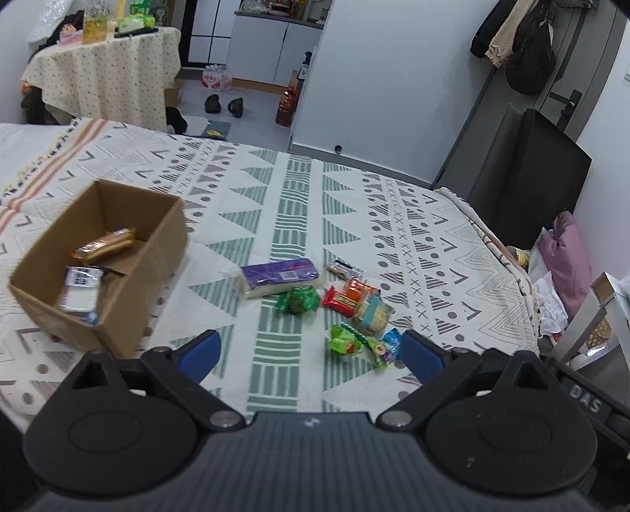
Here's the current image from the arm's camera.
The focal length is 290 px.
Operator: Estimate how far from the lens the draped table seen at 106,79 is. Report lengths in centimeters. Answer in a sentence.
Robot: It's about 58.9 cm away.
Operator: Give me the depth of the brown cardboard box seen at 165,236. Report lengths in centimeters. Tell me briefly.
Robot: Approximately 30.5 cm.
Operator: How far does the bed cover seen at 291,189 lie from the point of view of this shot, in centimeters? Tell me briefly.
Robot: Maybe 59.4 cm.
Operator: Which one is closer to the lens, the black panel seen at 528,177 or the orange-brown snack pack seen at 106,244, in this image? Answer in a sentence.
Robot: The orange-brown snack pack is in front.
Operator: how far away is the white-blue pack seen at 80,292 from the camera in this shot
Report lengths in centimeters. Tell me briefly.
Robot: Somewhere near 27.2 cm.
Operator: depth of the purple pack seen at 280,275
Report lengths in centimeters. Answer in a sentence.
Robot: I'd estimate 38.8 cm.
